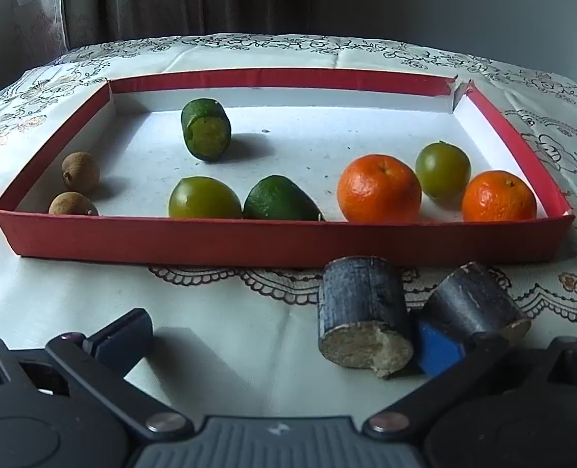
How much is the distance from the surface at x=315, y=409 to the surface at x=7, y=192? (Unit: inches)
Best guess: 7.5 in.
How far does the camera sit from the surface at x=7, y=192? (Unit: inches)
The camera is 6.6 in from the surface at x=7, y=192.
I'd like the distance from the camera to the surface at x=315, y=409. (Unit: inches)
Close to 5.0 in.
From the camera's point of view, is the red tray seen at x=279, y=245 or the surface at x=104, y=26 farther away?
The surface at x=104, y=26 is deeper.
